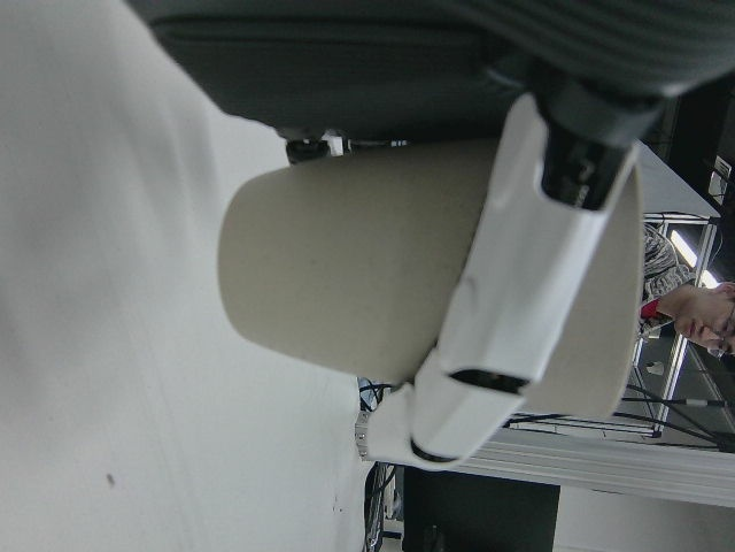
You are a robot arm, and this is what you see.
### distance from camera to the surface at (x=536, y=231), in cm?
about 8 cm

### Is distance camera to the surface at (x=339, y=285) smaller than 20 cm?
yes

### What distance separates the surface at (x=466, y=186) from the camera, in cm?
about 11 cm

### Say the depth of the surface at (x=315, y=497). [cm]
about 57 cm

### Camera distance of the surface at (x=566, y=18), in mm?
about 63 mm

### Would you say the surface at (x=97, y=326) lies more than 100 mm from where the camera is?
yes

